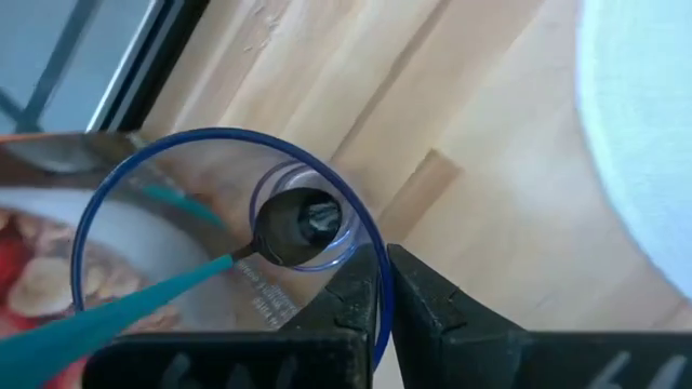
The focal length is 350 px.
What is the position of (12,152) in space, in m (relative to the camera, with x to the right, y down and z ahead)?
(-0.177, -0.024, 0.183)

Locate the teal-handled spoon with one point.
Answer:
[131, 303]

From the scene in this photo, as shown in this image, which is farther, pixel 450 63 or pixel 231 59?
pixel 231 59

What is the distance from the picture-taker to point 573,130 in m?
0.199

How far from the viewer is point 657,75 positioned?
187mm

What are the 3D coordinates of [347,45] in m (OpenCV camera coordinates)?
(-0.001, -0.098, 0.225)

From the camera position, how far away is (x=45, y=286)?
150mm

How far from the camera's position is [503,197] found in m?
0.213

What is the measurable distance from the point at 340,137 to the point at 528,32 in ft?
0.416

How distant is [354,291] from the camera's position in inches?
2.87

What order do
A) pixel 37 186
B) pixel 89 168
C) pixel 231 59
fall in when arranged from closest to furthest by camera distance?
pixel 37 186
pixel 89 168
pixel 231 59

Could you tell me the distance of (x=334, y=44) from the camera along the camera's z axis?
8.92 inches

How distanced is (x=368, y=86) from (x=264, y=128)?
0.077 m

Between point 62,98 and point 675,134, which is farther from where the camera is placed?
point 62,98

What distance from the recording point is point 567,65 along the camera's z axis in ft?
0.646

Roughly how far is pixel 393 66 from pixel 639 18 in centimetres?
13.3

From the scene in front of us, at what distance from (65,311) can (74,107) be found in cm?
20.4

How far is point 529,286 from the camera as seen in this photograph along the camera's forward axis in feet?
0.703
